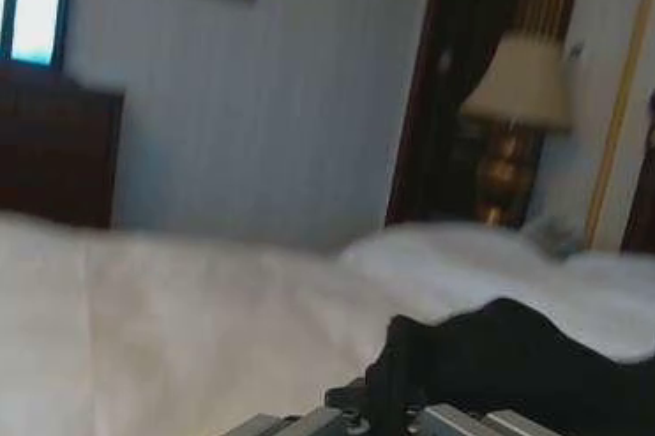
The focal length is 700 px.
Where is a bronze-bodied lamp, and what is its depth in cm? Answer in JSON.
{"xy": [523, 96], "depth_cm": 249.4}
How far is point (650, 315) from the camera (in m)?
1.224
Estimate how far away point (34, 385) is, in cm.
75.1
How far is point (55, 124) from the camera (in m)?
2.749
